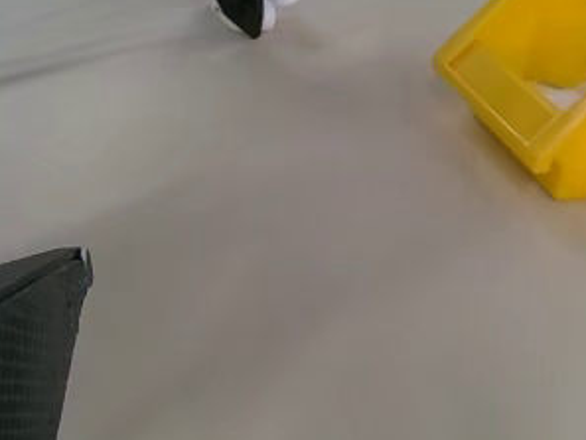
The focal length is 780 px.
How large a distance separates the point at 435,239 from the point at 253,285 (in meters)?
0.087

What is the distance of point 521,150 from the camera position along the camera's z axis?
0.366m

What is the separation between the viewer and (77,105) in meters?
0.418

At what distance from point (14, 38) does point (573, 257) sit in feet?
1.175

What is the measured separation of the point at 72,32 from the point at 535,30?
0.942 ft

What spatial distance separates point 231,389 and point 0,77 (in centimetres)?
27.5

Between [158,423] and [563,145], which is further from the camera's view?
[563,145]

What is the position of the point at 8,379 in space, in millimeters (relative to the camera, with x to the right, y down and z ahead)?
(-28, 16, 77)

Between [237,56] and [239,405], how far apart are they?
303mm

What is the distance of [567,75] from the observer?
0.450 metres

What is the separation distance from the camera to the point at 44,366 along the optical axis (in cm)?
8.7

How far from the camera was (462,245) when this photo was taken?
1.084 ft

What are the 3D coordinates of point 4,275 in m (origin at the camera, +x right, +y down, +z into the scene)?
(-0.032, 0.006, 0.088)

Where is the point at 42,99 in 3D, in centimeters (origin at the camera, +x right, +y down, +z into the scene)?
(-13.3, -6.4, 41.9)

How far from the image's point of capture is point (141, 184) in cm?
35.3

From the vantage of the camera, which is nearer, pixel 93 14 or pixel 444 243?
pixel 444 243

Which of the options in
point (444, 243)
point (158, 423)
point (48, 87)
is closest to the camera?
point (158, 423)

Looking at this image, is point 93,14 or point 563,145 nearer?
point 563,145

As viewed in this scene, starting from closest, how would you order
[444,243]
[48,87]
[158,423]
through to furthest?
[158,423] < [444,243] < [48,87]

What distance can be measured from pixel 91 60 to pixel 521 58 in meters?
0.252

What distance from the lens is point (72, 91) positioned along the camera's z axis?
0.432 metres

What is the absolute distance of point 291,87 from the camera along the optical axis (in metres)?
0.461

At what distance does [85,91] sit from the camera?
433 millimetres
